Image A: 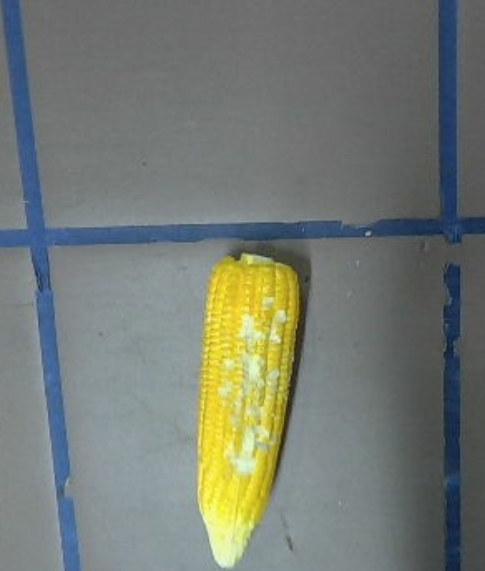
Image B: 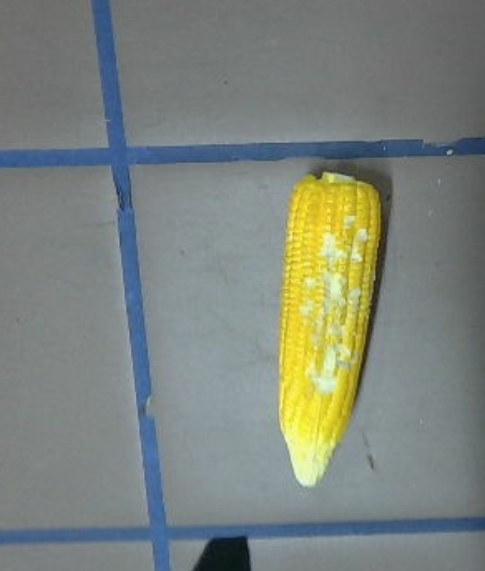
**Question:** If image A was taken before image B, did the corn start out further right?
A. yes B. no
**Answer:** B

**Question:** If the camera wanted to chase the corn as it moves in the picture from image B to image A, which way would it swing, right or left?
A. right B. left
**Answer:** B

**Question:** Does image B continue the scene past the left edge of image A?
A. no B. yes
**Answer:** B

